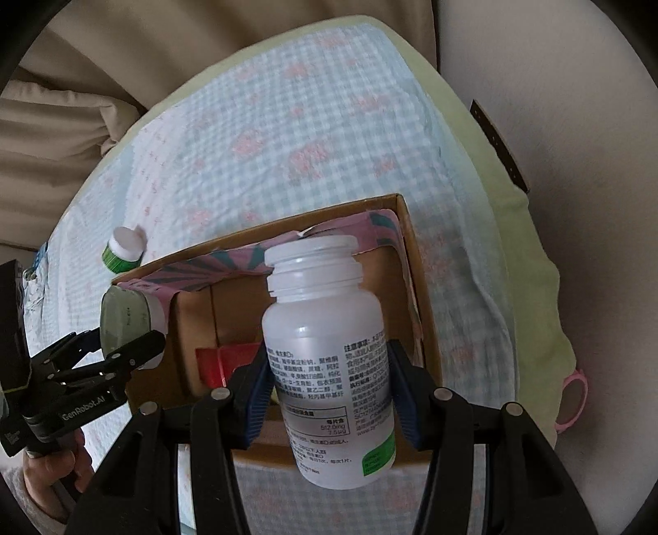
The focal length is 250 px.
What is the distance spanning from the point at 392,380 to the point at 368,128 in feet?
0.850

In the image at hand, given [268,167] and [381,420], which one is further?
[268,167]

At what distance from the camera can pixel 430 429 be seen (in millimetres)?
63

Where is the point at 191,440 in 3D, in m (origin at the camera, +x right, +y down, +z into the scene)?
(-0.039, 0.045, 0.052)

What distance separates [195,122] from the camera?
334 millimetres

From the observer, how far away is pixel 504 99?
11.32 inches

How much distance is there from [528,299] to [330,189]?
237mm

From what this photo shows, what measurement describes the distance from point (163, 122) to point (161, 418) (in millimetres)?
566

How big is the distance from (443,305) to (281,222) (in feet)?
0.510

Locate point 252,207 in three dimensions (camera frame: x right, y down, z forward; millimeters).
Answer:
(-90, -84, 275)

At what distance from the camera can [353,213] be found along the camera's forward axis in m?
0.150

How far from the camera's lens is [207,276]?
228mm

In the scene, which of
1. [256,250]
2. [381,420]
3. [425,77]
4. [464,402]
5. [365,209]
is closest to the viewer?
[464,402]

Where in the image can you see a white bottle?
(329, 371)

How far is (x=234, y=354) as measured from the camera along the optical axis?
0.638ft

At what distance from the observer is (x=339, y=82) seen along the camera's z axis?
0.264 m

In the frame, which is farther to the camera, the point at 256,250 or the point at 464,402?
the point at 256,250

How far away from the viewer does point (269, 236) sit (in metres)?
0.164
